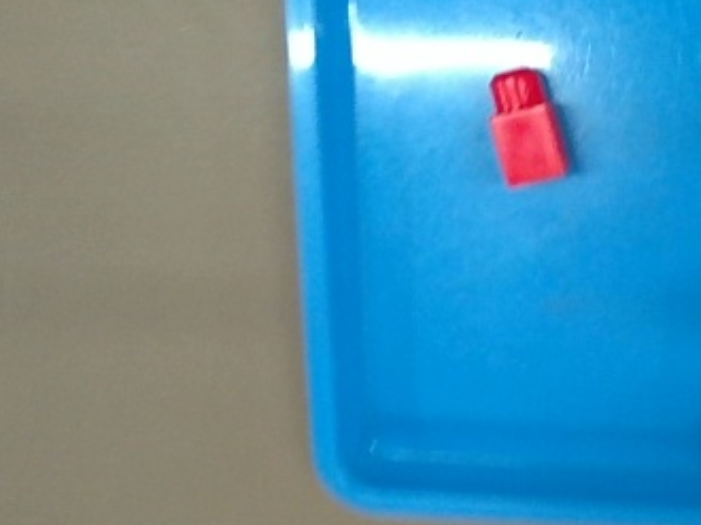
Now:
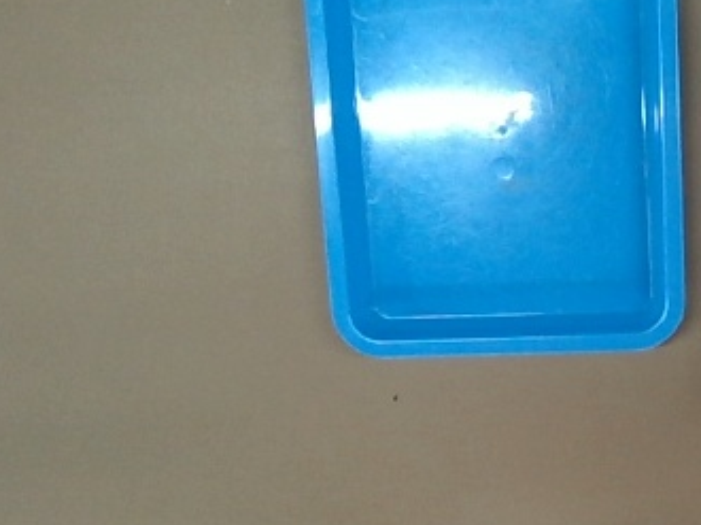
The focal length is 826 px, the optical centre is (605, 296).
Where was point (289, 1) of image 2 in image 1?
[268, 35]
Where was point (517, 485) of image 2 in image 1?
out of view
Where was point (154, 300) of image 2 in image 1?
[80, 411]
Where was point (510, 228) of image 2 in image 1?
[553, 358]
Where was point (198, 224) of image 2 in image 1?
[139, 321]
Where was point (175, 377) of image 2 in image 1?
[108, 505]
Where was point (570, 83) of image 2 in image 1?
[647, 180]
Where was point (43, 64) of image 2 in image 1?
out of view
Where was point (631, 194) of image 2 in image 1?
out of view
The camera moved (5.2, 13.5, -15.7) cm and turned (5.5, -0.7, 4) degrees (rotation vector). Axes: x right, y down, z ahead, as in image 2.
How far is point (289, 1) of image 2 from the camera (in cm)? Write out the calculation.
In image 1: (268, 35)
Lens distortion: small
Without the rotation = (268, 35) rotated by (-5.5, 0.7, -4) degrees = (273, 144)
Shift in y = 144 - 1 = 143 px
Pixels from centre = 144 - 296 = -152 px
Depth = (focal length * move down - pixels from centre * move ahead) / shift = (826 * 13.5 - (-152) * (-15.7)) / 143 = (11151 - 2386.4) / 143 = 8764.6 / 143 = 61.3 cm
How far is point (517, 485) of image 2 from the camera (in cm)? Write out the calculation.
In image 1: out of view, so can't triangulate
Depth ≈ 65.9 cm
